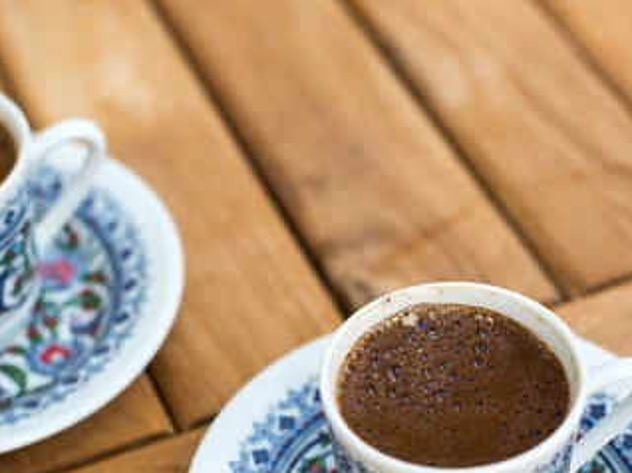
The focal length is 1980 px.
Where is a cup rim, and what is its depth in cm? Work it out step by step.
Location: (452, 472)
Edges: (320, 382), (585, 398)
Size in the image = √((585 - 320)² + (398 - 382)²) = 265 px
Real size ≈ 5.4 cm
Depth = focal length × real size / size in the image = 1980 × 5.4 / 265 = 40.3 cm
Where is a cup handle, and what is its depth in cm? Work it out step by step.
Location: (80, 179)
Edges: (40, 251), (80, 120)
Size in the image = √((80 - 40)² + (251 - 120)²) = 137 px
Real size ≈ 3.6 cm
Depth = focal length × real size / size in the image = 1980 × 3.6 / 137 = 52.0 cm
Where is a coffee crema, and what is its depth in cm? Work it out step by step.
Location: (452, 386)
Edges: (338, 380), (567, 392)
Size in the image = √((567 - 338)² + (392 - 380)²) = 229 px
Real size ≈ 5.0 cm
Depth = focal length × real size / size in the image = 1980 × 5.0 / 229 = 43.2 cm
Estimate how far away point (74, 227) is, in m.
0.54
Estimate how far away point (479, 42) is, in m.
0.59
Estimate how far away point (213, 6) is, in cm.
60.6
